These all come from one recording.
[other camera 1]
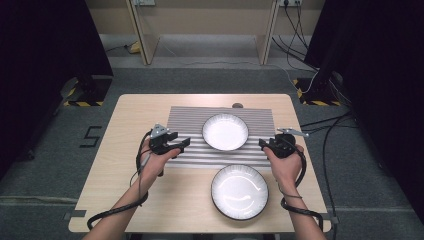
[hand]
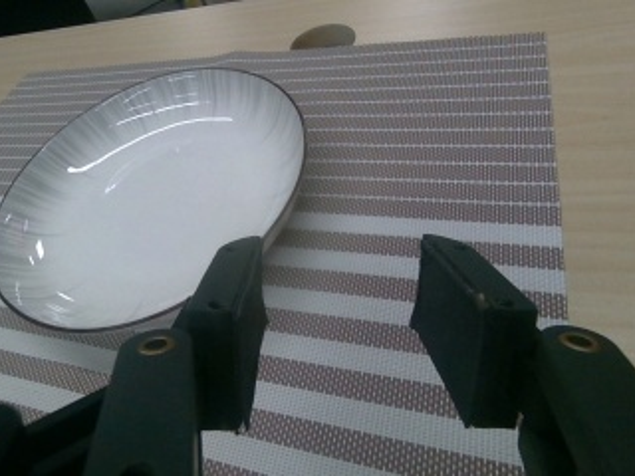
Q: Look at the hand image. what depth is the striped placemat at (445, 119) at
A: 9.9 inches.
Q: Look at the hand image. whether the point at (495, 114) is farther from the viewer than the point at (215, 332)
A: Yes.
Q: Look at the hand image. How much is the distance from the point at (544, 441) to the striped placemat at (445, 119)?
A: 8.4 inches.
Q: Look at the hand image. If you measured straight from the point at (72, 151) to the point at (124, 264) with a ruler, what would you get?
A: 3.7 inches.
